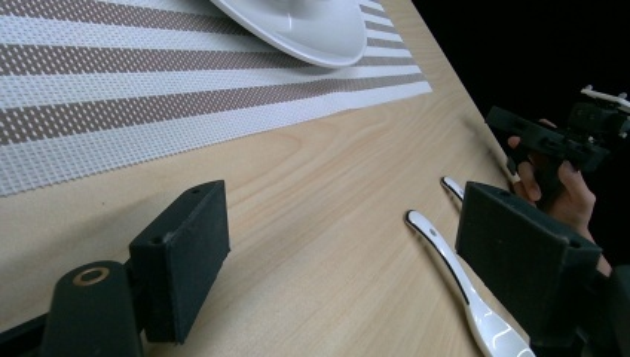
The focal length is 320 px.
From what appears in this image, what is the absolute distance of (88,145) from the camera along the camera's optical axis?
105 millimetres

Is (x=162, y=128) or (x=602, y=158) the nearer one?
(x=162, y=128)

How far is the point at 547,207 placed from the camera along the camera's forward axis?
416 millimetres

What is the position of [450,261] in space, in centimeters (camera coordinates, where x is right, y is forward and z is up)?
(9.1, 21.1, -5.5)

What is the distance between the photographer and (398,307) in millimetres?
176

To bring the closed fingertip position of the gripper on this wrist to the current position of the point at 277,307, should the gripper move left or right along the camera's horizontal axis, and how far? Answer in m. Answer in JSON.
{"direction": "left", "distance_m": 0.025}

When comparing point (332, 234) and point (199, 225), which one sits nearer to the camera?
point (199, 225)

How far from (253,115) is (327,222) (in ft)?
0.218

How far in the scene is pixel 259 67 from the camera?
0.183 m

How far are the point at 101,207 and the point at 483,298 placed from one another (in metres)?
0.263

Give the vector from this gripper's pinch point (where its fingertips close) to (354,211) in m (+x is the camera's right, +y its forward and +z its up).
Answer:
(0.013, 0.073, -0.013)

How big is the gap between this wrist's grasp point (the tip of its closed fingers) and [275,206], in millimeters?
45

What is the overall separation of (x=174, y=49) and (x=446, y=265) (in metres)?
0.217

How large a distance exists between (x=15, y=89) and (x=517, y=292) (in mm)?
151

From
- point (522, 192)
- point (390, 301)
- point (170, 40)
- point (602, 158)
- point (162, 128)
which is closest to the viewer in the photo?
point (162, 128)

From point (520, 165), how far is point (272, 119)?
0.398 meters

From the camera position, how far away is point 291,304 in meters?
0.131

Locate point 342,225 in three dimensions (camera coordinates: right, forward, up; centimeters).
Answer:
(1.6, 17.3, -2.6)

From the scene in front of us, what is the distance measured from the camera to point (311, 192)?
16.8 cm

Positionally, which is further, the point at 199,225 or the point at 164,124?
the point at 164,124

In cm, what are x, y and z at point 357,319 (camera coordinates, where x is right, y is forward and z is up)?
(2.1, 15.2, -6.7)

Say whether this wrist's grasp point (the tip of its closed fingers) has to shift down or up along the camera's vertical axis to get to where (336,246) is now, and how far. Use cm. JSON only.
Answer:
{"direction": "down", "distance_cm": 2.8}

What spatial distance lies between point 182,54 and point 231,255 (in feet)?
0.312

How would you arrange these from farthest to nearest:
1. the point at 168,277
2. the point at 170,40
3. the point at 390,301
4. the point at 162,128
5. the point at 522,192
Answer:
the point at 522,192 → the point at 390,301 → the point at 170,40 → the point at 162,128 → the point at 168,277

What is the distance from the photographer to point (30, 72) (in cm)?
10.2

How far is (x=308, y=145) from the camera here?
0.183m

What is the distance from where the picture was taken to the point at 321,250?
0.155 m
